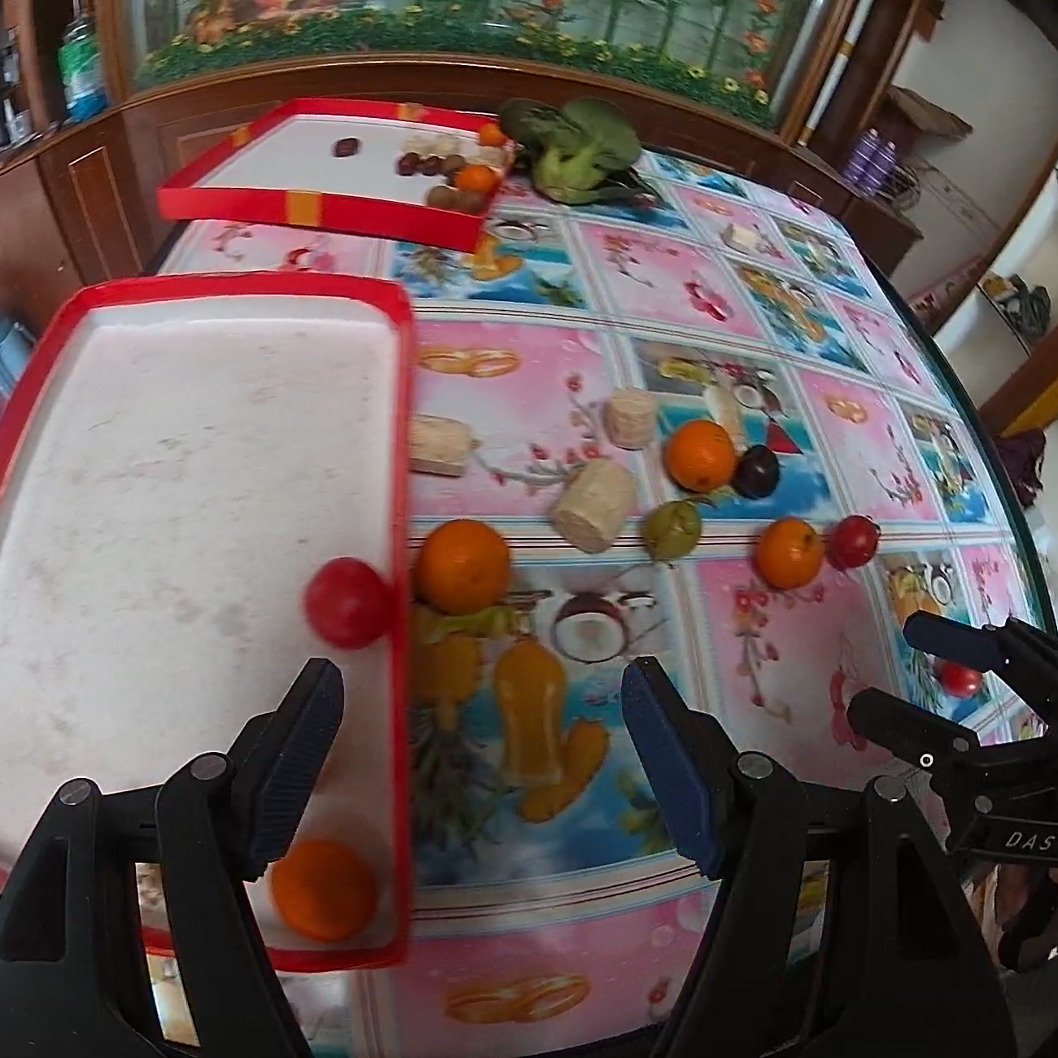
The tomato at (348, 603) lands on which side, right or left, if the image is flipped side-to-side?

right

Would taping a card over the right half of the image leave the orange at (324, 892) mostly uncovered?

yes

